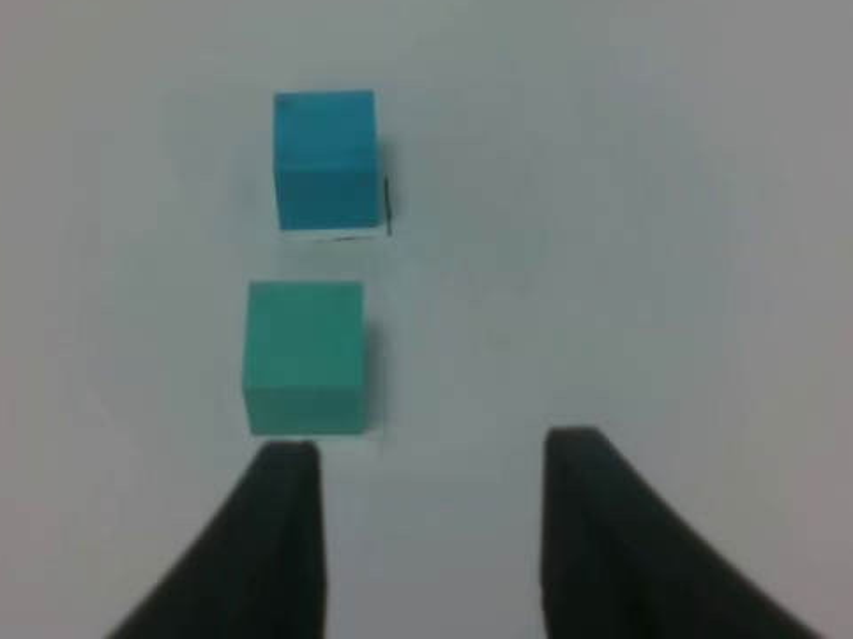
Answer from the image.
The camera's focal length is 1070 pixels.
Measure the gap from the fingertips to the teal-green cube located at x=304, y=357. 9.6 inches.
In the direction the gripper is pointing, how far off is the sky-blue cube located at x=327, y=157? 11.4 inches.
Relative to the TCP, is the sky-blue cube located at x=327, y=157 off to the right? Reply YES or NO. NO.
